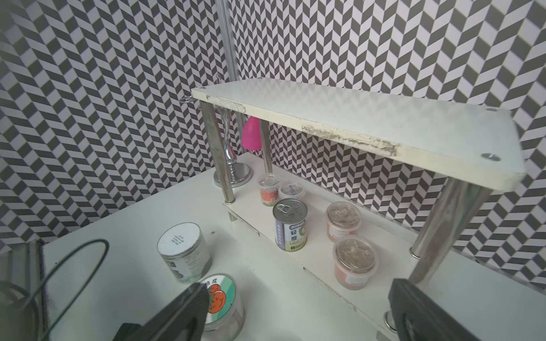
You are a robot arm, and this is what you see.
Q: how far are the fingertips from the end cup at (354,262)? In metres, please. Tell me briefly.
It's 0.27 m.
